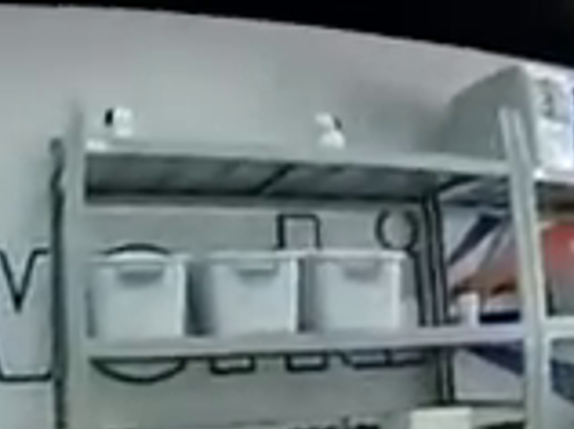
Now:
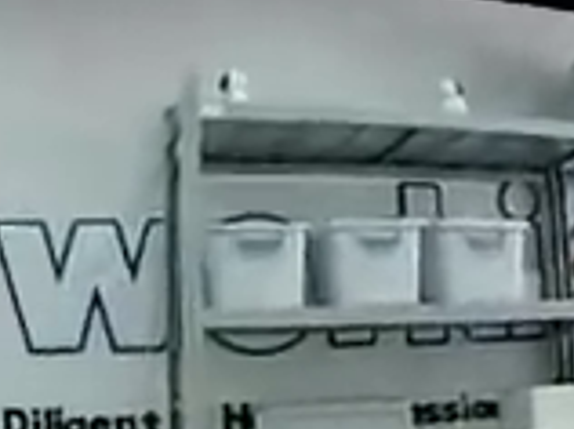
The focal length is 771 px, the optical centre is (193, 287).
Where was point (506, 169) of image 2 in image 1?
[385, 199]
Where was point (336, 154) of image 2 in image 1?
[215, 186]
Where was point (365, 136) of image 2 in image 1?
[244, 169]
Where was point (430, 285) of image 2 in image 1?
[309, 313]
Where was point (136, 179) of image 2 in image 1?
[21, 210]
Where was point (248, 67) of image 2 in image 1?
[133, 102]
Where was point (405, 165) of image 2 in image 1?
[284, 197]
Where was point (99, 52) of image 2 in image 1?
out of view
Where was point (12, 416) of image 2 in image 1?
out of view
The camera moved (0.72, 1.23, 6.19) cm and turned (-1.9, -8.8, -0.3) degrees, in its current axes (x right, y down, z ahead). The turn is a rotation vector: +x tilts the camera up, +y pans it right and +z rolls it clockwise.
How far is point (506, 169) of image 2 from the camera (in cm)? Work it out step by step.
In image 1: (385, 199)
Lens distortion: too large to triangulate
Depth ≈ 274.6 cm
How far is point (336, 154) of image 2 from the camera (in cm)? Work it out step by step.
In image 1: (215, 186)
Lens distortion: small
Without the rotation = (215, 186) rotated by (1.9, 8.8, 0.3) degrees = (336, 158)
Disparity in y = 158 - 154 = 4 px, too small to triangulate
Depth ≈ 249.1 cm
